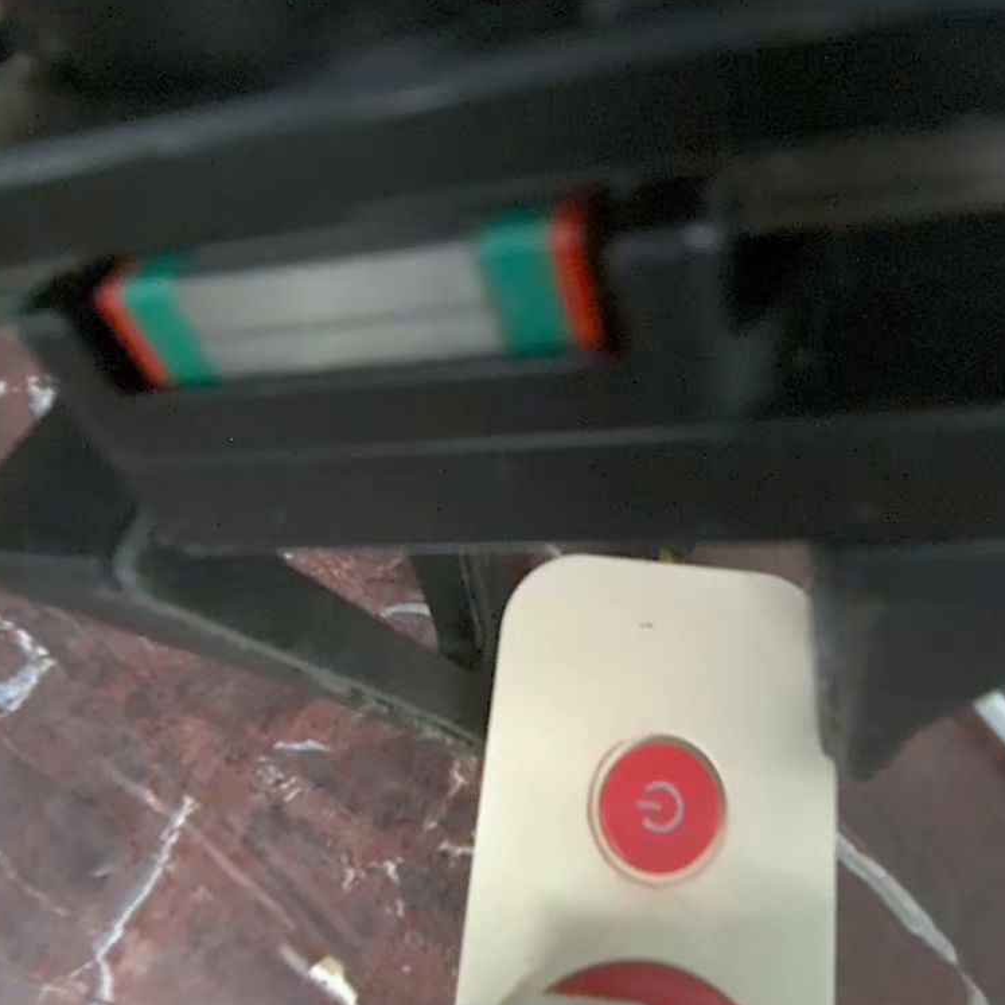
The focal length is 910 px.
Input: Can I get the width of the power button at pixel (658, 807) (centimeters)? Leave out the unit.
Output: 1.6
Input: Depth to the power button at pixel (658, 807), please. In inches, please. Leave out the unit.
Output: 4.4
